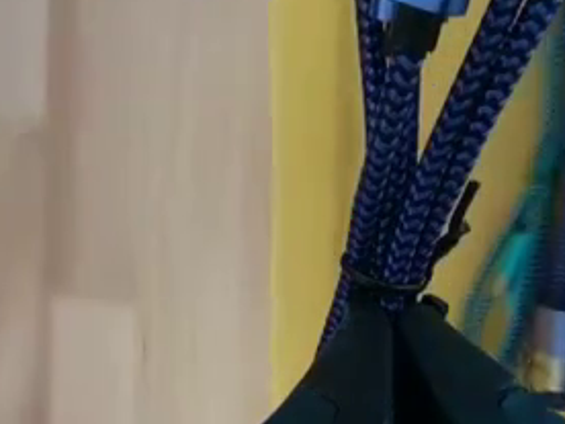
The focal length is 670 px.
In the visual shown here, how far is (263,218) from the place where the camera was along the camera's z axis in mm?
286

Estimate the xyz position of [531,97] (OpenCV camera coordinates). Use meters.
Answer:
(0.095, -0.044, 0.248)

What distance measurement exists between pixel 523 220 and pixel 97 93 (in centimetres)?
18.9

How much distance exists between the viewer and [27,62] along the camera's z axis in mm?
306

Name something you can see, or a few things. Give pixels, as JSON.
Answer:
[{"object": "blue cable", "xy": [467, 66]}]

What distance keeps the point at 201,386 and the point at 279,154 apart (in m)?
0.11

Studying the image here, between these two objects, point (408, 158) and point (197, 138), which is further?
point (197, 138)

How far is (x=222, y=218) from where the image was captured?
0.956ft

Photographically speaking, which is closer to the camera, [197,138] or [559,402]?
[559,402]

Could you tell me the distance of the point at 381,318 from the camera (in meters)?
0.10

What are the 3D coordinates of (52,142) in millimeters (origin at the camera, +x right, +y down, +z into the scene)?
(-104, -31, 308)

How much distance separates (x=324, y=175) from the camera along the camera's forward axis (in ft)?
0.91

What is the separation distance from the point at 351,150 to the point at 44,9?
0.15 meters

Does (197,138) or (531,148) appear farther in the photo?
(197,138)

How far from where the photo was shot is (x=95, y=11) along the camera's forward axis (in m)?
0.29

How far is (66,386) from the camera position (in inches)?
12.82

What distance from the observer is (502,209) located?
0.844 feet

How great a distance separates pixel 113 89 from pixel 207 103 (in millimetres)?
44
